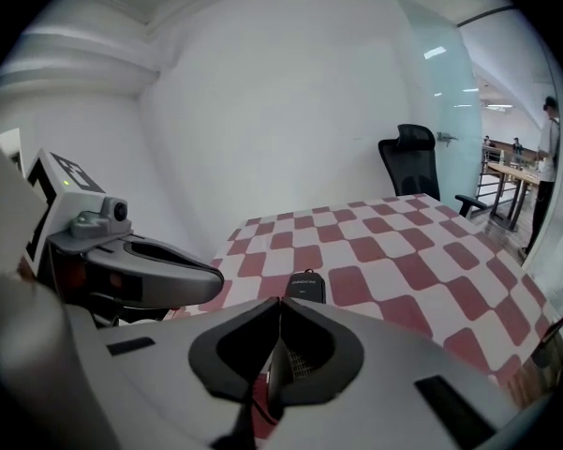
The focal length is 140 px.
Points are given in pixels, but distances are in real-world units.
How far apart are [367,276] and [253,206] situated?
3.344 feet

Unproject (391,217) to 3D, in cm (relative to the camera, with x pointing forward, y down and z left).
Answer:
(36.9, -2.5, -33.3)

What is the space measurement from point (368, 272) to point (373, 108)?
113.7cm

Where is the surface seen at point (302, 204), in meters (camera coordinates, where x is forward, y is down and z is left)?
(1.105, -0.159, -0.163)

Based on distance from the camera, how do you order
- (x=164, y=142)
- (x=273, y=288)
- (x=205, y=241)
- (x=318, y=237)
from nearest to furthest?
1. (x=273, y=288)
2. (x=318, y=237)
3. (x=164, y=142)
4. (x=205, y=241)

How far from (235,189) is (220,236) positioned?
0.510m

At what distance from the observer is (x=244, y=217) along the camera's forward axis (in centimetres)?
119.5

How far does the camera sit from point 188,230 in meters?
1.301

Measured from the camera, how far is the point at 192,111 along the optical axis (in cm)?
78.5

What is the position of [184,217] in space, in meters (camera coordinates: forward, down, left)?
(1.228, -0.079, 0.957)

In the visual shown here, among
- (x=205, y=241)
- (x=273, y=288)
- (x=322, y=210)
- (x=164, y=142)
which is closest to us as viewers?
(x=273, y=288)

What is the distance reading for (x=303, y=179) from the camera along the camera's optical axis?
1014mm

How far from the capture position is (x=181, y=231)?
1.237 metres

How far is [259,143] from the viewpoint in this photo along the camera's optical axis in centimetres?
91.1

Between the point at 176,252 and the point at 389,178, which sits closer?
the point at 176,252

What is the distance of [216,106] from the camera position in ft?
2.558

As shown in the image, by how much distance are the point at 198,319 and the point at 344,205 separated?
545 mm

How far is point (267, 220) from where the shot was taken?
0.552 m

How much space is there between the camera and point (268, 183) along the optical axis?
104.4 centimetres

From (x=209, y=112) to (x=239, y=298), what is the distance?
1185 millimetres

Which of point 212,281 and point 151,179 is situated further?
point 151,179

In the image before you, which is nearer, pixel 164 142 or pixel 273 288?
pixel 273 288

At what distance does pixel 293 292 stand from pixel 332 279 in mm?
106
